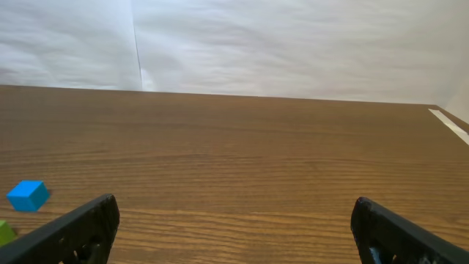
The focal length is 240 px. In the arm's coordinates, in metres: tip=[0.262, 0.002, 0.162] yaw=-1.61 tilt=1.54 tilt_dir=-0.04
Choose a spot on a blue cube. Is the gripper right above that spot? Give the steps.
Blue cube: at (28, 195)
Spot straight below the gripper: below the image
Offset right in the image ≈ -0.245 m
Offset up in the image ≈ 0.140 m
Image right, in the arm's axes = (cos(yaw), sin(yaw)) = (cos(-1.61), sin(-1.61)) = (-0.039, -0.999)
Image up, in the arm's axes = (-sin(yaw), cos(yaw)) = (0.999, -0.039)
Move = offset right × image right + offset up × image up = -0.245 × (-0.039, -0.999) + 0.140 × (0.999, -0.039) = (0.149, 0.239) m
New position = tip + move = (0.262, 0.002) + (0.149, 0.239) = (0.411, 0.241) m
Distance to move = √(0.149² + 0.239²) = 0.282 m
Lined up (within 0.02 m)? 0.282 ≥ 0.02, so no
